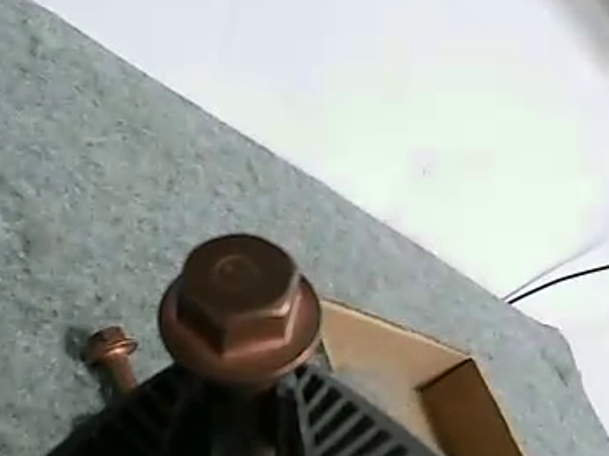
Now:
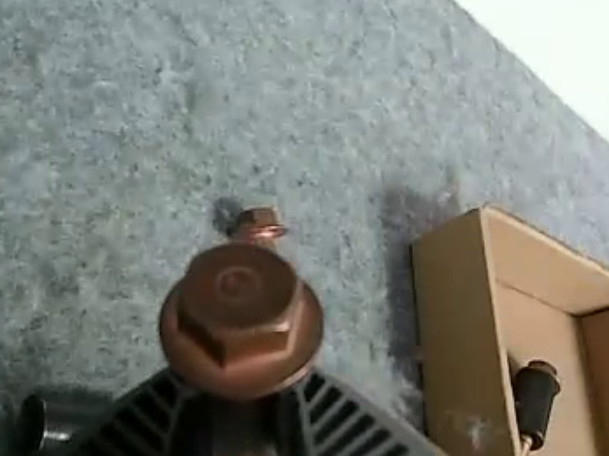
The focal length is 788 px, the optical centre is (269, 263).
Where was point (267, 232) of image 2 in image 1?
[119, 348]
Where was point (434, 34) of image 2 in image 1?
[239, 168]
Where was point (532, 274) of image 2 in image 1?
[369, 355]
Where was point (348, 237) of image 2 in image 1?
hidden
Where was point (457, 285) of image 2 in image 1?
hidden
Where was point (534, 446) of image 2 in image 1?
out of view
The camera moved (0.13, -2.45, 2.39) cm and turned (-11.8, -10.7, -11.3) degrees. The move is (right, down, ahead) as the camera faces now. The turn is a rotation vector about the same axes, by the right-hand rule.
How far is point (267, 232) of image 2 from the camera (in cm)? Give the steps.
Match in image 1: (119, 348)
Lens distortion: small
Corrected for the turn = (119, 348) rotated by (11.8, 10.7, 11.3) degrees = (270, 169)
Parallax in y = 169 - 232 = -63 px
Pixels from centre = 169 - 263 = -94 px
Depth = (focal length · move down - pixels from centre · move ahead) / parallax = (788 · (-2.45) - (-94) · 2.39) / (-63) = (-1930.6 - (-224.66)) / (-63) = -1705.94 / (-63) = 27.1 cm
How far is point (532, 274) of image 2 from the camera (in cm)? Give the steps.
Match in image 1: (369, 355)
Lens distortion: small
Corrected for the turn = (369, 355) rotated by (11.8, 10.7, 11.3) degrees = (518, 227)
Parallax in y = 227 - 274 = -47 px
Pixels from centre = 227 - 263 = -36 px
Depth = (focal length · move down - pixels from centre · move ahead) / parallax = (788 · (-2.45) - (-36) · 2.39) / (-47) = (-1930.6 - (-86.04)) / (-47) = -1844.56 / (-47) = 39.2 cm
